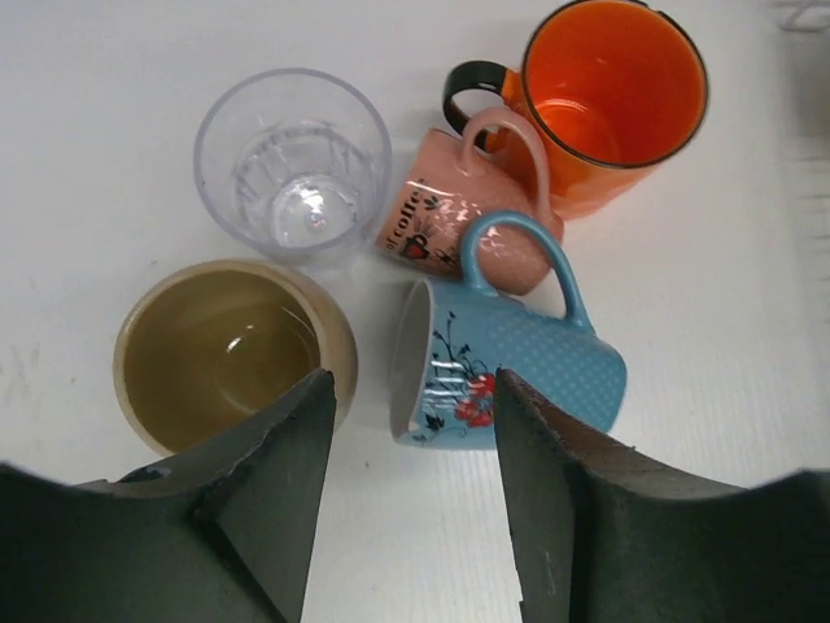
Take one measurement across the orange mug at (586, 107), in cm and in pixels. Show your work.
Physical size ≈ 8.4 cm
Edge pixels: (535, 30), (636, 181)
Size in pixels = √((636 - 535)² + (181 - 30)²) = 182 px
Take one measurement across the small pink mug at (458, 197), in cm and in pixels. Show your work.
Physical size ≈ 8.1 cm
Edge pixels: (384, 224), (548, 166)
Size in pixels = √((548 - 384)² + (224 - 166)²) = 174 px
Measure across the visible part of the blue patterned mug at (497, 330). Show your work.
Physical size ≈ 10.1 cm
Edge pixels: (398, 330), (593, 330)
Size in pixels = 593 - 398 = 195 px
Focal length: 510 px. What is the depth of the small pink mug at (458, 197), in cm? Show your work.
Depth = focal length × physical size / size in pixels = 510 × 8.1 / 174 = 23.7 cm
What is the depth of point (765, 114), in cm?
33.1
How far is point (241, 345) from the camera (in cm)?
28.1
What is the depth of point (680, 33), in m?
0.239
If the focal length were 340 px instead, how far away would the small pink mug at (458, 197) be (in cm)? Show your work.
Depth = focal length × physical size / size in pixels = 340 × 8.1 / 174 = 15.8 cm
